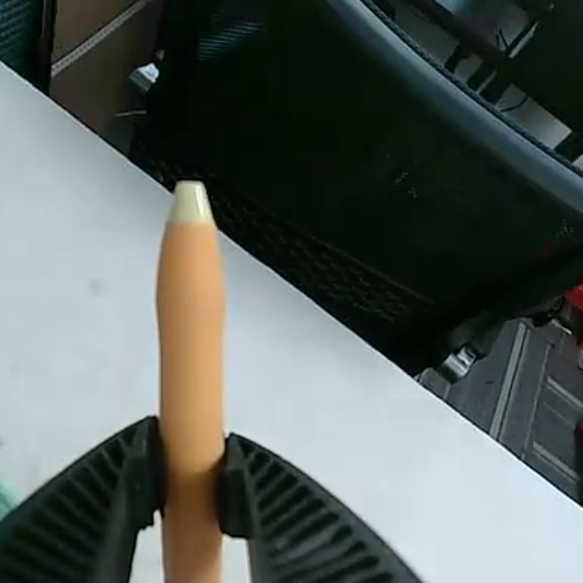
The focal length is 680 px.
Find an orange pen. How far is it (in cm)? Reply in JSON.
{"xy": [192, 321], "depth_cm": 12.9}
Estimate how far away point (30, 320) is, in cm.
44.3
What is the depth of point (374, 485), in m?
0.481
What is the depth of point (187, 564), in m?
0.145
